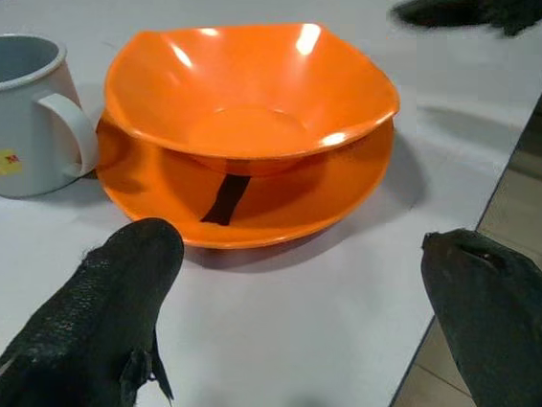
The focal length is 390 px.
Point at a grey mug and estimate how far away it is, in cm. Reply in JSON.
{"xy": [15, 112], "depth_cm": 22.3}
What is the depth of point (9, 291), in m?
0.22
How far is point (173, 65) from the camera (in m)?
0.31
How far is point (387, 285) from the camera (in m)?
0.22
